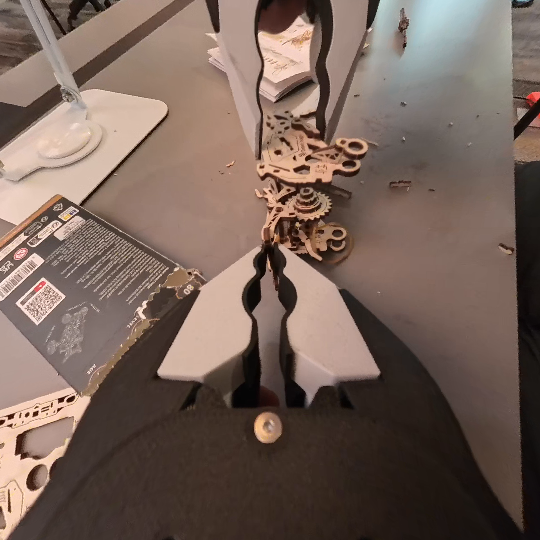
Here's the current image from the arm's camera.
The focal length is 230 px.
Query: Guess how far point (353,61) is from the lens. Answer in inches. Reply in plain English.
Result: Looking through the camera, point (353,61) is about 5.1 in away.
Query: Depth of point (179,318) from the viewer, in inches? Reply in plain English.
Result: Point (179,318) appears at a camera distance of 3.2 in.
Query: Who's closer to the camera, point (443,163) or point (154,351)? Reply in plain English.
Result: Comparing point (443,163) and point (154,351), the smaller distance from the camera belongs to point (154,351).
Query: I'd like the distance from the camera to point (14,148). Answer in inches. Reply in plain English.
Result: From the viewpoint of this photo, point (14,148) is 11.2 in away.
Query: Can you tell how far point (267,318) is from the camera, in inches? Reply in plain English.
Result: The depth of point (267,318) is 6.7 in.
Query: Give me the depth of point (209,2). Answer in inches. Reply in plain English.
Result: In camera coordinates, point (209,2) has a depth of 4.4 in.
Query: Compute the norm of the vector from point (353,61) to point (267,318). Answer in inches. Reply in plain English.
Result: Between point (353,61) and point (267,318), the distance is 6.6 in.
